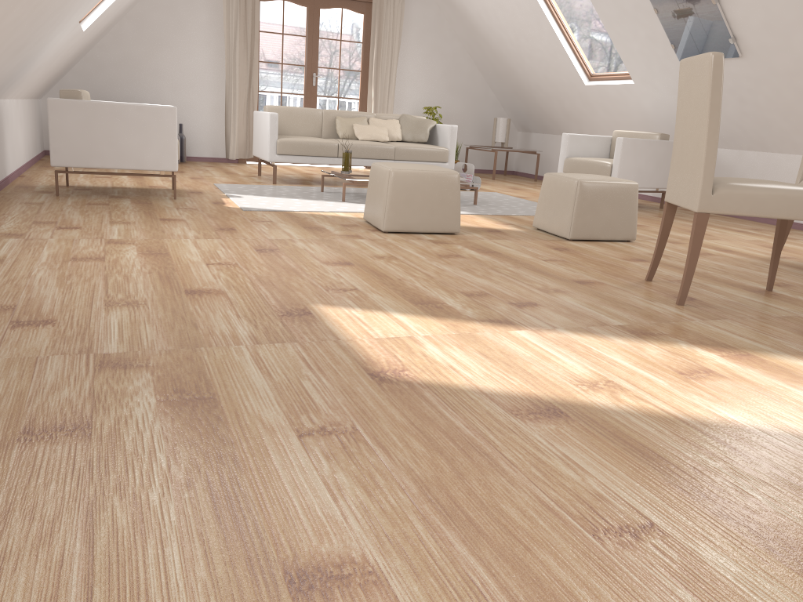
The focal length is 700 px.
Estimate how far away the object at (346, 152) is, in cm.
571.3
